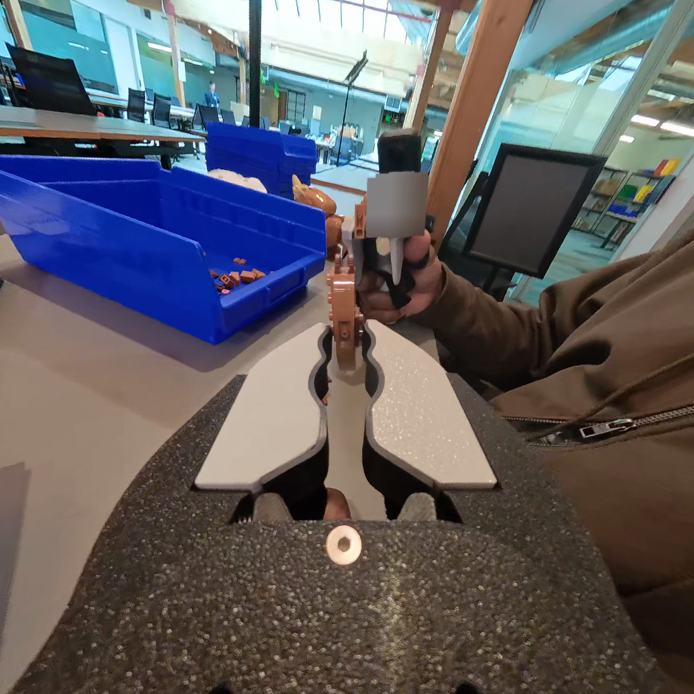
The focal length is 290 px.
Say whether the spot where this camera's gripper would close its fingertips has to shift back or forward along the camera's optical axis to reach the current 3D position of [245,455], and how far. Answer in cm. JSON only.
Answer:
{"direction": "back", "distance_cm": 7.5}

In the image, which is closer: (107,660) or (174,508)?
(107,660)

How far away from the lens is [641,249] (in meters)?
1.75

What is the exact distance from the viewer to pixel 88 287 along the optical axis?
304 mm

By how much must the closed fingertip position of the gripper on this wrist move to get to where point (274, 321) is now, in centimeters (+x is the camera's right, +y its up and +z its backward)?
(-8.3, 2.0, -18.8)

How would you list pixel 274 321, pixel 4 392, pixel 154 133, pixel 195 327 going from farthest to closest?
1. pixel 154 133
2. pixel 274 321
3. pixel 195 327
4. pixel 4 392

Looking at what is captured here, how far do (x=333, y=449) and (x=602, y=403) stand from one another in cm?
22.0

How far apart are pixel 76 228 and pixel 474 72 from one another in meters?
1.78

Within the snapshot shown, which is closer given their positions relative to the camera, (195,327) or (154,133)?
(195,327)

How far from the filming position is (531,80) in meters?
3.96

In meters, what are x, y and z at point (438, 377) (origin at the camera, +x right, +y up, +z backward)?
(0.029, -0.010, -0.093)

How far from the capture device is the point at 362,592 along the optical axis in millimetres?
44

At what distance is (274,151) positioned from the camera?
34.12 inches

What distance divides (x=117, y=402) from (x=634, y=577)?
34.6cm

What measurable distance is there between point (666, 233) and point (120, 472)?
99.22 inches

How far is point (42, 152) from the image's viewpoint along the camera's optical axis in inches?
63.47

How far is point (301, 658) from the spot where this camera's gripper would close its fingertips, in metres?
0.12

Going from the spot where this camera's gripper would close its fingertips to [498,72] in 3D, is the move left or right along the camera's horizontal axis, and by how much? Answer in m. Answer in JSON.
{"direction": "right", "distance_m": 0.690}

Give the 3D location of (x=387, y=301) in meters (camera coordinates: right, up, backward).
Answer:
(0.045, 0.051, -0.324)

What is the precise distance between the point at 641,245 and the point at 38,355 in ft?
8.57

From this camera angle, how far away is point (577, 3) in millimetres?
3080

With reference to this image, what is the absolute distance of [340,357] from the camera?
13.4 cm

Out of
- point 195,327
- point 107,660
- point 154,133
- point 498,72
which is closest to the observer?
point 107,660

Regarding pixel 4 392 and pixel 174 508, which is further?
pixel 4 392

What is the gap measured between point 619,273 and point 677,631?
1.168 feet

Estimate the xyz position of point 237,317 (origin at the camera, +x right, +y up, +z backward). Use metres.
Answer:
(-0.099, 0.026, -0.263)

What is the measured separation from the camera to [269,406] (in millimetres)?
83
